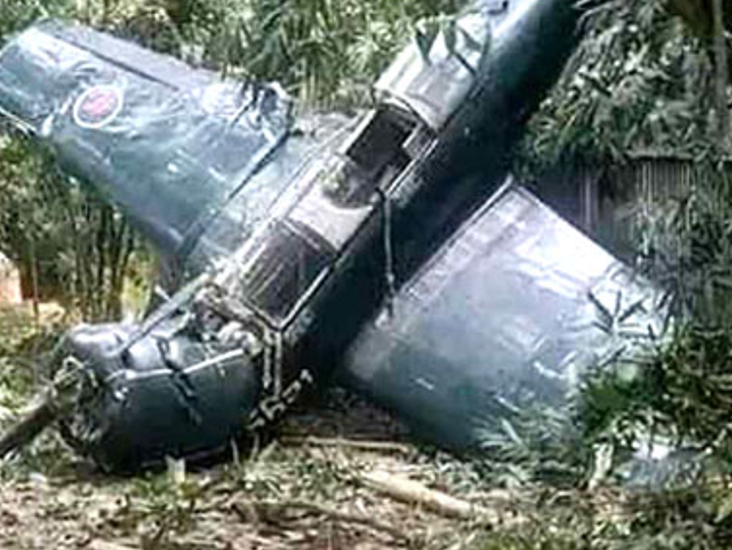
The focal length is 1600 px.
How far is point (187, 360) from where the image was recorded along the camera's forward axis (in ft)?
25.6

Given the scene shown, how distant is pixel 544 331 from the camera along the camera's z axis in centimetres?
806

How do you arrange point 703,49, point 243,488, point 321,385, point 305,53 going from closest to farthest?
point 703,49
point 305,53
point 243,488
point 321,385

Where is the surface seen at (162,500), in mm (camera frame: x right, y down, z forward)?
(-897, 991, 7032)

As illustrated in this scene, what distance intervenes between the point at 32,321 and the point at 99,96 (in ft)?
18.9

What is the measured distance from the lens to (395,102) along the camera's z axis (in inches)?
318

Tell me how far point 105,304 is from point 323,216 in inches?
263

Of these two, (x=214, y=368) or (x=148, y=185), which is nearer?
(x=214, y=368)

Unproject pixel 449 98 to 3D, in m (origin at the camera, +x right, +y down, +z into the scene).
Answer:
(0.42, -0.89, 8.08)

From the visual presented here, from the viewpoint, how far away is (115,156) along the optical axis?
10252mm

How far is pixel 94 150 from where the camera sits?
1032cm

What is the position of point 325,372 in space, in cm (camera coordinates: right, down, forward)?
(-22, 53, 874)

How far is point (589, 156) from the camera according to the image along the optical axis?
7321 mm

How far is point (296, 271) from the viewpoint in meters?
8.21

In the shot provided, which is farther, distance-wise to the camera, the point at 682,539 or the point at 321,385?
the point at 321,385

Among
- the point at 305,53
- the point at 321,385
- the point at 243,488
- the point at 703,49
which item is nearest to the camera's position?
the point at 703,49

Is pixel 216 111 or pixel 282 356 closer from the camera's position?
pixel 282 356

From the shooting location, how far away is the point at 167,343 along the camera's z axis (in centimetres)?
784

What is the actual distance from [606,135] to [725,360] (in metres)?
1.02

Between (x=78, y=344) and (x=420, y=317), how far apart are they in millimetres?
1871

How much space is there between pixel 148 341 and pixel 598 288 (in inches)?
89.1

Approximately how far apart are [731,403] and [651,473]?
1.42ft

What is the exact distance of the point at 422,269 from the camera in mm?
8660
